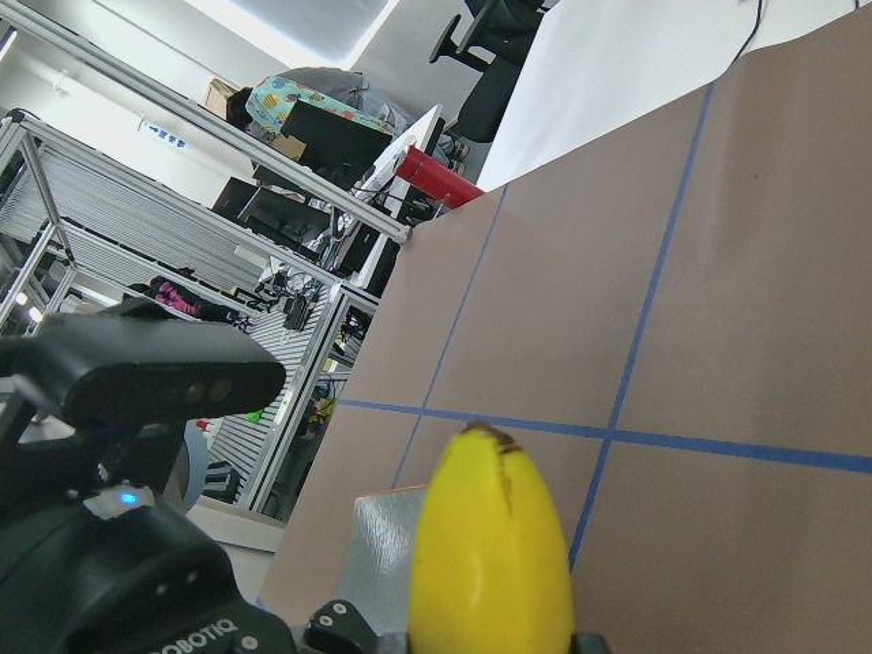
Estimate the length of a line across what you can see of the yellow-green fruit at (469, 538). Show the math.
Real span ≈ 3.7 cm
Edges: (416, 538), (563, 538)
Span in the image = 563 - 416 = 147 px
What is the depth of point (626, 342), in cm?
61.1
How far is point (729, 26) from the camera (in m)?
0.881
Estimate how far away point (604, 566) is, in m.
0.514
